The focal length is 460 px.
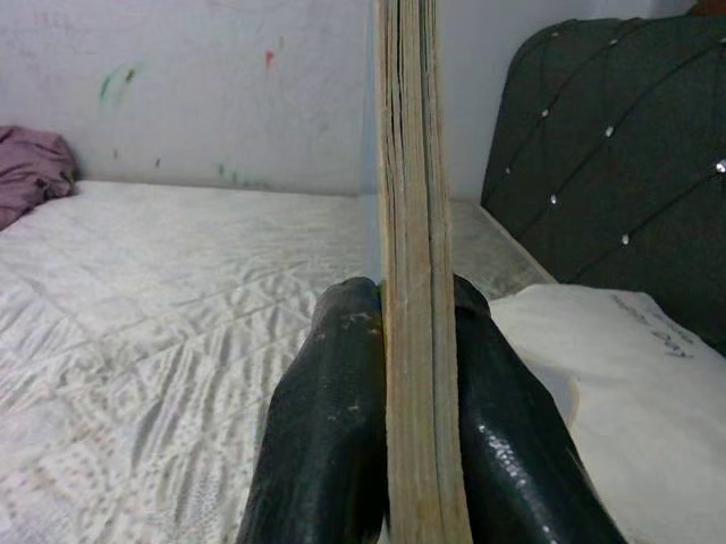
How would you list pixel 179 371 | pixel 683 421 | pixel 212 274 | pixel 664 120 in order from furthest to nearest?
pixel 212 274
pixel 664 120
pixel 179 371
pixel 683 421

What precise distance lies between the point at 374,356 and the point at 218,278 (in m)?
0.917

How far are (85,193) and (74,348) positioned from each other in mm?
735

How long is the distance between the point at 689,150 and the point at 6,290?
1188mm

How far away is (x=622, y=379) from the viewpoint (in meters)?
0.527

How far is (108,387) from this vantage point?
2.101 feet

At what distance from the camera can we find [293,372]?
6.8 cm

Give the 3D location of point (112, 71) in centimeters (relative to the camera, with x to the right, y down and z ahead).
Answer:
(-70.2, -55.3, 126.4)

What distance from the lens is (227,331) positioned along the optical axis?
77.9 centimetres

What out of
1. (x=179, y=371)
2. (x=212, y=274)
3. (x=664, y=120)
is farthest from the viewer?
(x=212, y=274)

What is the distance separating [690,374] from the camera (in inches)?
20.44

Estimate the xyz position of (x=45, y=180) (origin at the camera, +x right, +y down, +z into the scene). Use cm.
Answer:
(-82.7, -23.6, 118.1)

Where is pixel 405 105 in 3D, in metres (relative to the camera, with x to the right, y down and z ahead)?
(0.006, -0.026, 0.071)

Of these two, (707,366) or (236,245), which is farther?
(236,245)

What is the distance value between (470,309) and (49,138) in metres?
1.551

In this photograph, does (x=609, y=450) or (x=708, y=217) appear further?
(x=708, y=217)

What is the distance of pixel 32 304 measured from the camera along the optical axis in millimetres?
797

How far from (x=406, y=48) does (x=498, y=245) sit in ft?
3.929

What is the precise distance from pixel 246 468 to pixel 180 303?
1.298 ft

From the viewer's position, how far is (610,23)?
3.221ft

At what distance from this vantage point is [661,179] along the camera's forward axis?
78.4 centimetres

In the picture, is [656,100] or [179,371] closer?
[179,371]

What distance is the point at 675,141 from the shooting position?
0.761 metres
